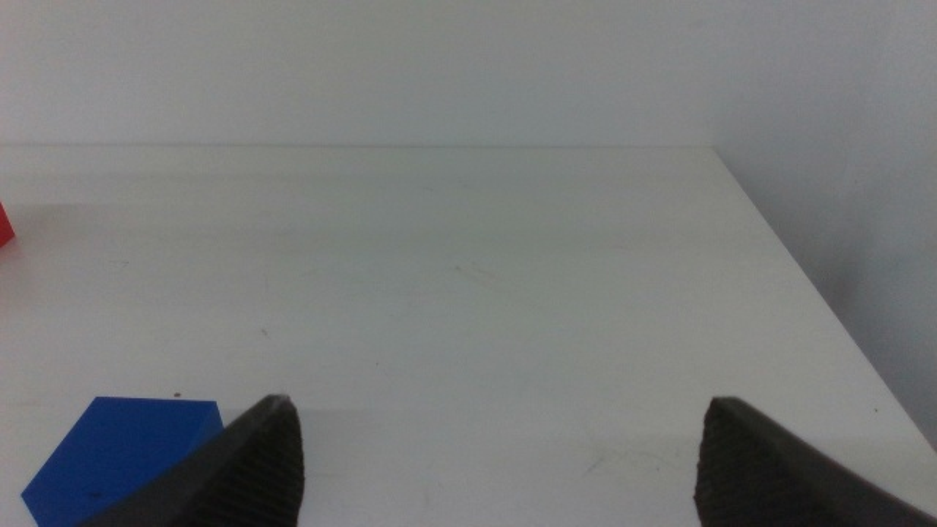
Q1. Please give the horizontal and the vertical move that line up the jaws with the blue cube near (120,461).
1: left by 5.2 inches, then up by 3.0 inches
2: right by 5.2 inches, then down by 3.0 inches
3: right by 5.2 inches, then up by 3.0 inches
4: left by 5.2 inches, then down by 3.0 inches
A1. 4

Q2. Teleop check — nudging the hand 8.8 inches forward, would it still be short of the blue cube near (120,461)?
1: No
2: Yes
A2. 1

